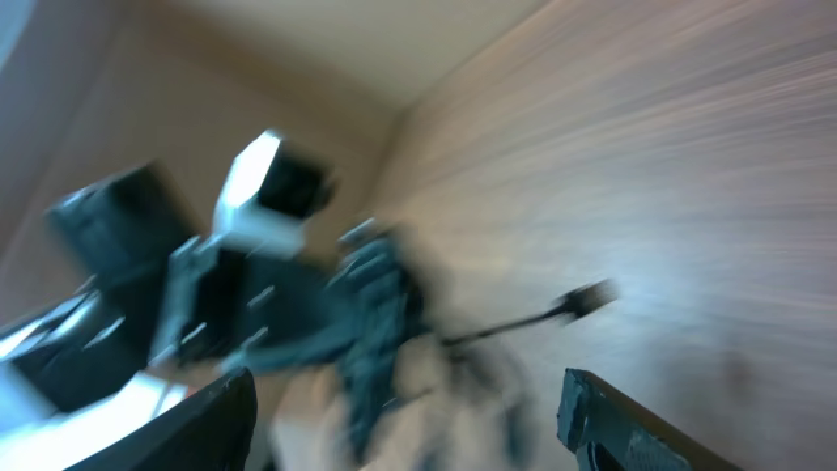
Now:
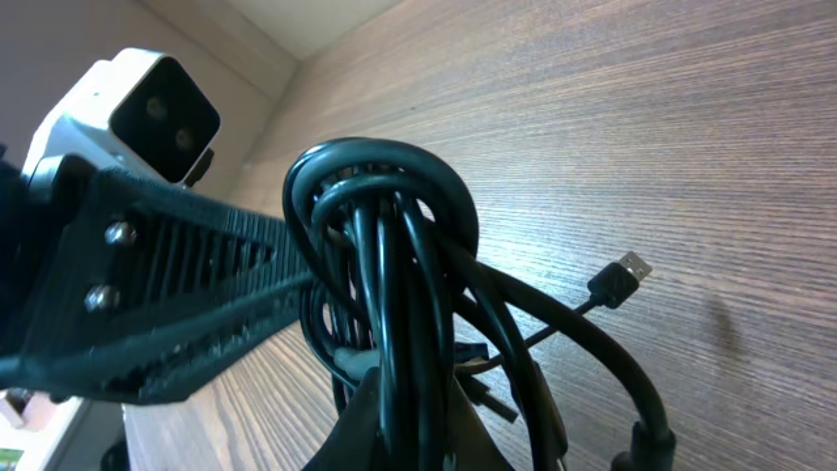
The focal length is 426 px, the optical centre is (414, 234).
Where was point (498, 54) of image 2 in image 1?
[592, 86]
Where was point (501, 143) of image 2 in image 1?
[602, 174]
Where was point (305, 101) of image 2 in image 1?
[411, 146]
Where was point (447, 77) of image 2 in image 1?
[543, 113]
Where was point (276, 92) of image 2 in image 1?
[384, 140]
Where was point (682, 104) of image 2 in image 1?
[793, 120]
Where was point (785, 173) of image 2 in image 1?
out of view
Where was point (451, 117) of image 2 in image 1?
[551, 151]
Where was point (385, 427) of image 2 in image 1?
on the gripper
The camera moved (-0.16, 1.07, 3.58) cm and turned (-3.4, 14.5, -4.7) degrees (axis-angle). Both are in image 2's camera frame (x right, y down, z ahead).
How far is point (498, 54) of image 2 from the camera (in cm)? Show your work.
Match in image 1: (592, 86)
Lens distortion: small
With the camera's turn undone = (592, 86) rotated by (3.4, -14.5, 4.7) degrees = (489, 79)
Parallax in y = 79 - 54 = 25 px
Pixels from centre = 79 - 234 = -155 px
Depth = (focal length * move down - pixels from centre * move ahead) / parallax = (426 * 1.07 - (-155) * 3.58) / 25 = (455.82 - (-554.9)) / 25 = 1010.72 / 25 = 40.4 cm
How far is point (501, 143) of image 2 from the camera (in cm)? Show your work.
Match in image 1: (602, 174)
Lens distortion: small
With the camera's turn undone = (602, 174) rotated by (3.4, -14.5, 4.7) degrees = (490, 164)
Parallax in y = 164 - 143 = 21 px
Pixels from centre = 164 - 234 = -70 px
Depth = (focal length * move down - pixels from centre * move ahead) / parallax = (426 * 1.07 - (-70) * 3.58) / 21 = (455.82 - (-250.6)) / 21 = 706.42 / 21 = 33.6 cm
